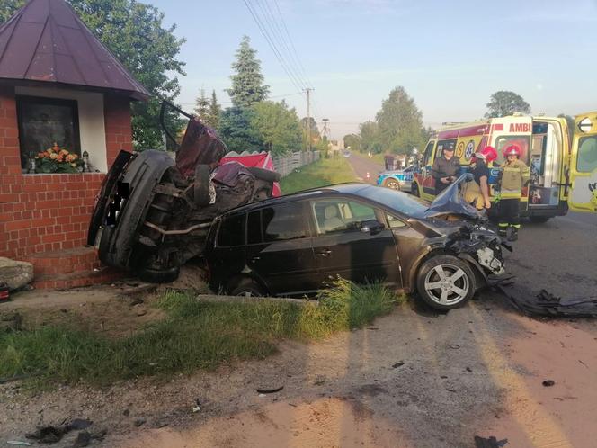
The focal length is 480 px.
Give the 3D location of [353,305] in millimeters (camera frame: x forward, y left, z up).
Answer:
(5176, -593, -873)

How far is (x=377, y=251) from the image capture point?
18.2 ft

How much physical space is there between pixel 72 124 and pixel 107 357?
479 cm

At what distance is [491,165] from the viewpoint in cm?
1062

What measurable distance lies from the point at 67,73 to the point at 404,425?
621cm

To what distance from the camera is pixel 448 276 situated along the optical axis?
5.36m

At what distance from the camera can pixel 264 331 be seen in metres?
4.79

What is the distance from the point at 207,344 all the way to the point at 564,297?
4337mm

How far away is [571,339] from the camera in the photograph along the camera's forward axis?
4.45 metres

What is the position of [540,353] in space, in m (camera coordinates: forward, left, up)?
(4.20, -2.11, -1.12)

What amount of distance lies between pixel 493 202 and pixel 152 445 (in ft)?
27.4

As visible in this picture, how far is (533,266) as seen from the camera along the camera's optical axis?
749 cm

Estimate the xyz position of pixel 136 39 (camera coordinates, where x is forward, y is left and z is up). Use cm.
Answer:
(1747, 588, 669)

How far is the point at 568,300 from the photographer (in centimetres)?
523

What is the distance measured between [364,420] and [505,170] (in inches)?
300

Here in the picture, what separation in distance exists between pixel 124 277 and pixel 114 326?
225cm

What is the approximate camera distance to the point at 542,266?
24.5ft

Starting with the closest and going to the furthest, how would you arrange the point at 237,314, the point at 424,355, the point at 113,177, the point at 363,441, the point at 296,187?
1. the point at 363,441
2. the point at 424,355
3. the point at 237,314
4. the point at 113,177
5. the point at 296,187

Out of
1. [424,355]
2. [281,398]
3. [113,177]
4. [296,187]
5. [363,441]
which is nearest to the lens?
[363,441]

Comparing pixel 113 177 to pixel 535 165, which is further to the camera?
pixel 535 165

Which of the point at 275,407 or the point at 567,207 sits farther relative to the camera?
the point at 567,207

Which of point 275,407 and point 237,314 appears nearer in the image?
point 275,407

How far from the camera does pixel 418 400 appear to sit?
3486mm
